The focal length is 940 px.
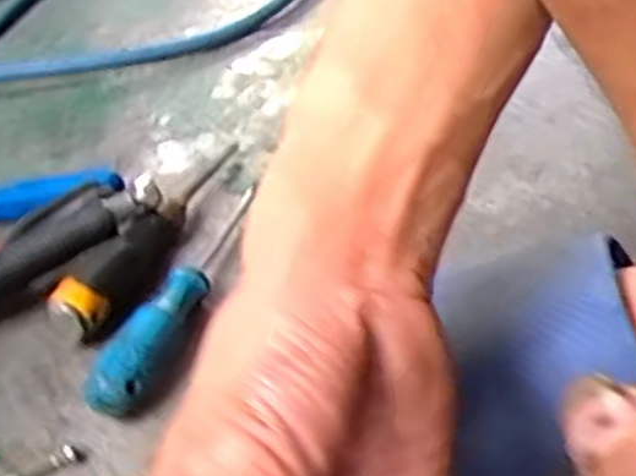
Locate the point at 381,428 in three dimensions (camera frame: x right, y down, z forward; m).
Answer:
(0.018, 0.053, 0.259)

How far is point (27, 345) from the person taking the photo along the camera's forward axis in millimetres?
475

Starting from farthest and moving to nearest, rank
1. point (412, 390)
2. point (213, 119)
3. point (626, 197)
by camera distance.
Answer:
point (213, 119) > point (626, 197) > point (412, 390)

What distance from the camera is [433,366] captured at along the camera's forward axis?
0.264 meters

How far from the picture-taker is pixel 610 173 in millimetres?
568

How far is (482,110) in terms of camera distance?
0.314m

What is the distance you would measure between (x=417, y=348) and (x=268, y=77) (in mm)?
493

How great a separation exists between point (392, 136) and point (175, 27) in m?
0.571

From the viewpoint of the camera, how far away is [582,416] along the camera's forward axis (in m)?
0.161

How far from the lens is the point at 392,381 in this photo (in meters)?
0.259

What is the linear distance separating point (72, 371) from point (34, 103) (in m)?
0.336

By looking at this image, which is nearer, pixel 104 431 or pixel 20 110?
pixel 104 431

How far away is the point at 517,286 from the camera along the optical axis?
37.5 centimetres

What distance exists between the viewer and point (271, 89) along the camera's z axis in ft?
2.330

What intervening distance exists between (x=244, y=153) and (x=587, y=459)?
1.573 feet

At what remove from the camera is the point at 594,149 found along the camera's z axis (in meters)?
0.600

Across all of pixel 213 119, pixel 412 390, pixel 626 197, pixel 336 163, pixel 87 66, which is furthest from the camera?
pixel 87 66

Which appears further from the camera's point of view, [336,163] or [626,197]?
[626,197]

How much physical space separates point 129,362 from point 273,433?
0.214 m

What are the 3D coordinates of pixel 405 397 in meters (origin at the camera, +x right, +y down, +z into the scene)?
(0.024, 0.044, 0.260)

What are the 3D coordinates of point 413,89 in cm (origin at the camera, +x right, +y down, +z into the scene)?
(3.1, -4.8, 30.4)

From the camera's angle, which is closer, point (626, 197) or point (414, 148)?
point (414, 148)

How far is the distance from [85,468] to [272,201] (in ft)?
0.613
